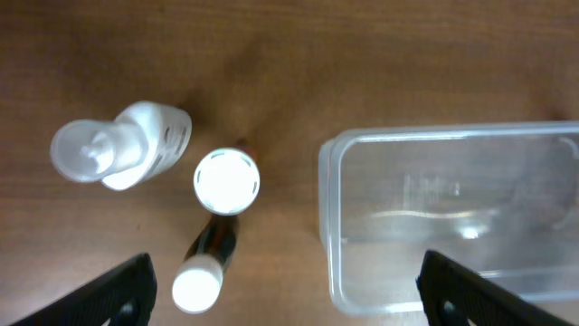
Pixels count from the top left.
Which one's nearer, pixel (66, 54) or pixel (215, 288)? Reply in plain English.
Answer:
pixel (215, 288)
Estimate the distance from the camera to pixel (91, 62). Reply in plain English.
Answer:
Roughly 26.8 centimetres from the viewpoint.
Estimate the distance from the camera to pixel (193, 113). Reply in plain English.
Answer:
It's about 28.1 centimetres away.
